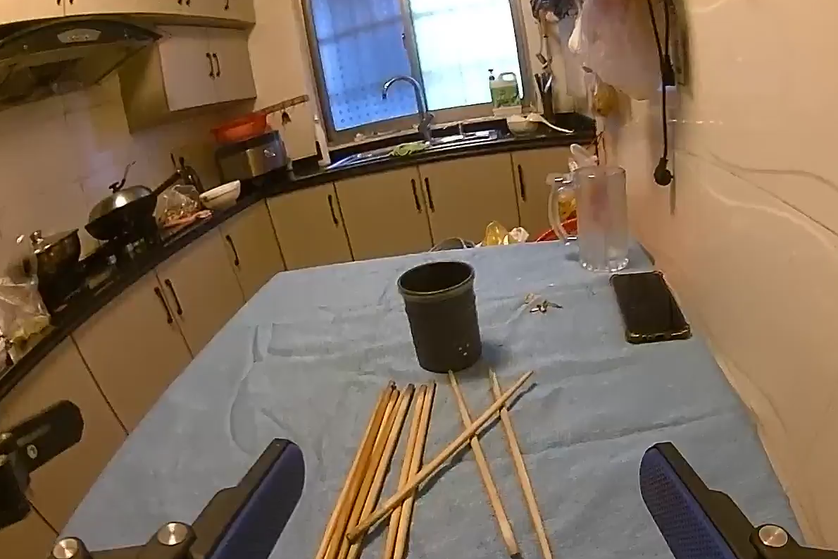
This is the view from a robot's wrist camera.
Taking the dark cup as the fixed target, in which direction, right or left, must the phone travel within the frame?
Left.
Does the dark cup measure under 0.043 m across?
No.
